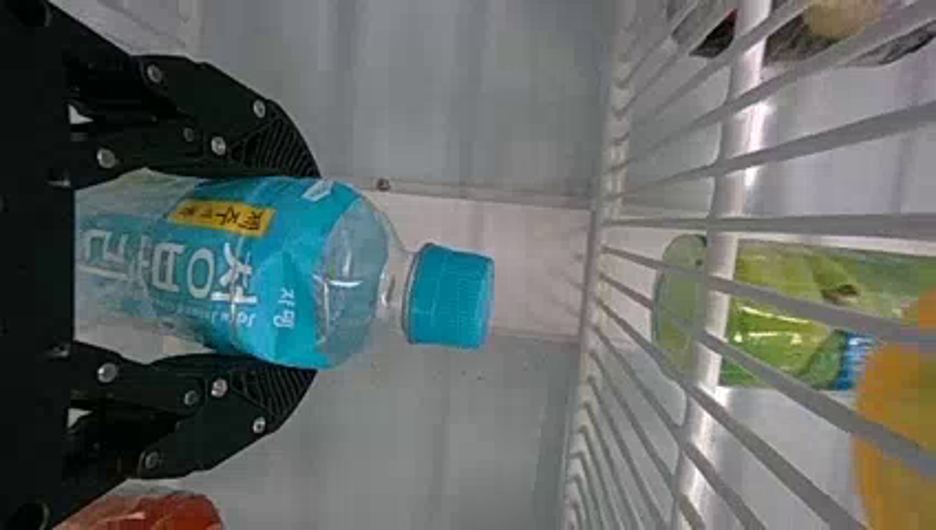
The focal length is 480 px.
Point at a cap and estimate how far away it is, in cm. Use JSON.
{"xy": [453, 274], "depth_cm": 15.2}
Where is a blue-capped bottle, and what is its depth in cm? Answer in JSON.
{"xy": [261, 266], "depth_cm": 13.2}
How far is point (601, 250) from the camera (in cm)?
30.6
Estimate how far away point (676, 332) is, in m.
0.174
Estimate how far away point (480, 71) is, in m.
0.327
